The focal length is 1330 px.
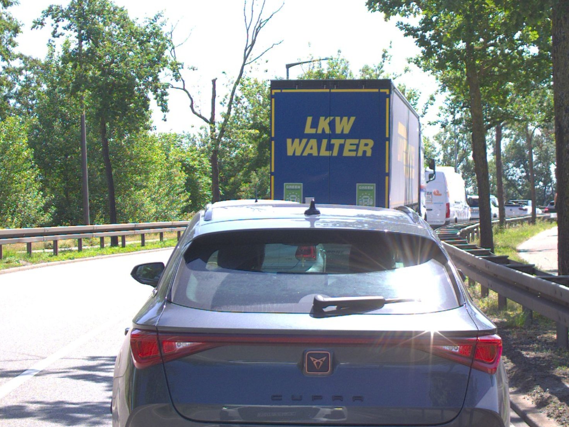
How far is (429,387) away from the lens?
4.97 m

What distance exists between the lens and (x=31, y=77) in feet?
213

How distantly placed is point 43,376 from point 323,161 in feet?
57.8

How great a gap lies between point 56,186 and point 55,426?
44.9 metres

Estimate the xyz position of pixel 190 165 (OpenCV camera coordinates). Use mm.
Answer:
(-4315, -2164, 61064)

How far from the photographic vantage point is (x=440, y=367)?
16.2 ft

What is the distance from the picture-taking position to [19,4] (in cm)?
6347

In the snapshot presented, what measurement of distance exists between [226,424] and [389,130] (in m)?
23.4

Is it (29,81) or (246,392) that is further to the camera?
(29,81)

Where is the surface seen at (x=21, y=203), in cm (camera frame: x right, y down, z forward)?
(-964, -36, 4866)

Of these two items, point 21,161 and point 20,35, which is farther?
point 20,35

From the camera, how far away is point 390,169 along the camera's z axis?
28.0m

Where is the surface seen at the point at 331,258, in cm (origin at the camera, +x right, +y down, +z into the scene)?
(19, 18, 539)

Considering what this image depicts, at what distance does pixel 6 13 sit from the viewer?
64.5 meters

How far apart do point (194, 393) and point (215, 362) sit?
0.14 meters

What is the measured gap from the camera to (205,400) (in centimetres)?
502

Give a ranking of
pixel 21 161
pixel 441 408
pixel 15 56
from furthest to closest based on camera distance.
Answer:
1. pixel 15 56
2. pixel 21 161
3. pixel 441 408

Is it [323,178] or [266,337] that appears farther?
[323,178]

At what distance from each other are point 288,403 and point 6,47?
60.4 metres

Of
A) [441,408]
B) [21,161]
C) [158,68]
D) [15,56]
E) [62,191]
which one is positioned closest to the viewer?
[441,408]

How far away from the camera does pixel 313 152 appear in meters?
28.2

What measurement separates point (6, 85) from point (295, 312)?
5913cm

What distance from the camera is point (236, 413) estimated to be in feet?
15.8
